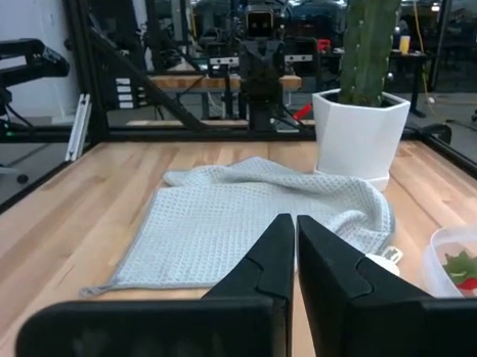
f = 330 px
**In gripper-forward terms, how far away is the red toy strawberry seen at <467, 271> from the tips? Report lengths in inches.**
about 6.6 inches

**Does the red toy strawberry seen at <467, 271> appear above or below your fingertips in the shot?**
below

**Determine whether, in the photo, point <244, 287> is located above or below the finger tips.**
below

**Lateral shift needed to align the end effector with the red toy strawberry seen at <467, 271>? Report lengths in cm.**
right 17.8 centimetres

